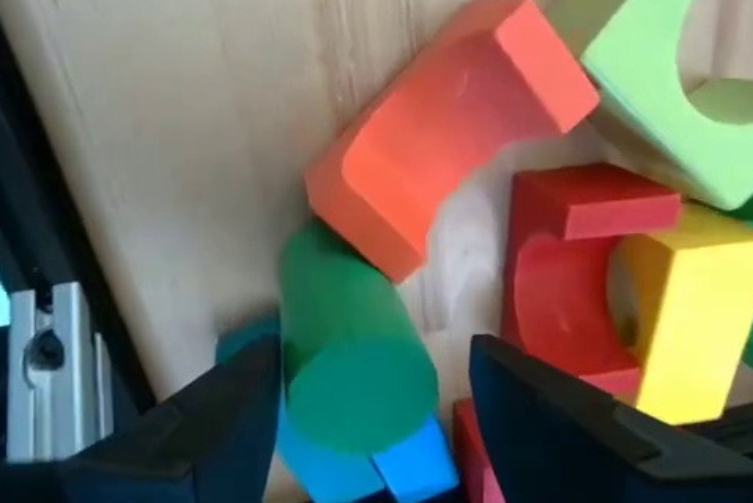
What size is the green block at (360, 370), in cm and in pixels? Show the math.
True size ≈ 4.5 cm
Edge pixels: (352, 250), (366, 453)
Size in the image = √((366 − 352)² + (453 − 250)²) = 203 px
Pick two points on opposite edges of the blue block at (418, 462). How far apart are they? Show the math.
True size ≈ 2.3 cm
Edge pixels: (384, 480), (448, 448)
Size in the image = √((448 − 384)² + (480 − 448)²) = 72 px
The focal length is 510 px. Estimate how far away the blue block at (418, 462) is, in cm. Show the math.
Depth = focal length × true size ÷ size in the image = 510 × 2.3 ÷ 72 = 16.3 cm
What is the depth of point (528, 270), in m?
0.15
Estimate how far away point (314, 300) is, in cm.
10.5
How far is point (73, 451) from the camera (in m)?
0.13
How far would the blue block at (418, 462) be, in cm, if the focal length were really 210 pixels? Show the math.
Depth = focal length × true size ÷ size in the image = 210 × 2.3 ÷ 72 = 6.7 cm
